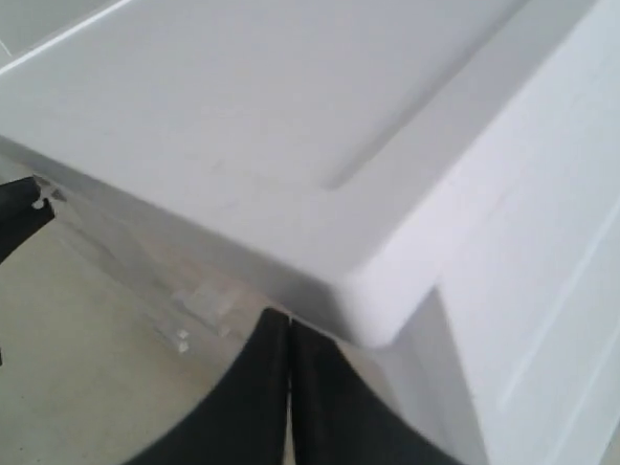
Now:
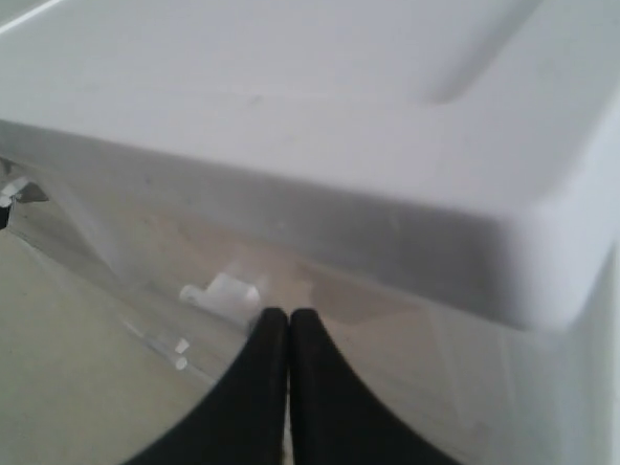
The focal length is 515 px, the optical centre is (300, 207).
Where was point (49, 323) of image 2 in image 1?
[84, 317]
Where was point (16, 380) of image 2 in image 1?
[57, 371]
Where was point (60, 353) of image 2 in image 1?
[97, 345]
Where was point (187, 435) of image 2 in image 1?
on the gripper
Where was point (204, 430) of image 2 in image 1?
on the gripper
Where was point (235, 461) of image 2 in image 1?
on the gripper
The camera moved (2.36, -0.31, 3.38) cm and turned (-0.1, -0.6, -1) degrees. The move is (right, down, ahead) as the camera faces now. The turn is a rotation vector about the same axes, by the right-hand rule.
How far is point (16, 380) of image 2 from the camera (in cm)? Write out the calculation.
Match in image 1: (57, 371)
Lens distortion: small
With the camera's turn undone = (57, 371) rotated by (0.1, 0.6, 1) degrees = (61, 365)
Shift in x = 61 - 16 = 45 px
Pixels from centre = 61 - 300 = -239 px
Depth = (focal length * move right - pixels from centre * move ahead) / shift = (515 * 2.36 - (-239) * 3.38) / 45 = (1215.4 - (-807.82)) / 45 = 2023.22 / 45 = 45.0 cm
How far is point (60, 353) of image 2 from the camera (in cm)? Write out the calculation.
Match in image 1: (97, 345)
Lens distortion: small
With the camera's turn undone = (97, 345) rotated by (0.1, 0.6, 1) degrees = (101, 340)
Shift in x = 101 - 60 = 41 px
Pixels from centre = 101 - 300 = -199 px
Depth = (focal length * move right - pixels from centre * move ahead) / shift = (515 * 2.36 - (-199) * 3.38) / 41 = (1215.4 - (-672.62)) / 41 = 1888.02 / 41 = 46.0 cm
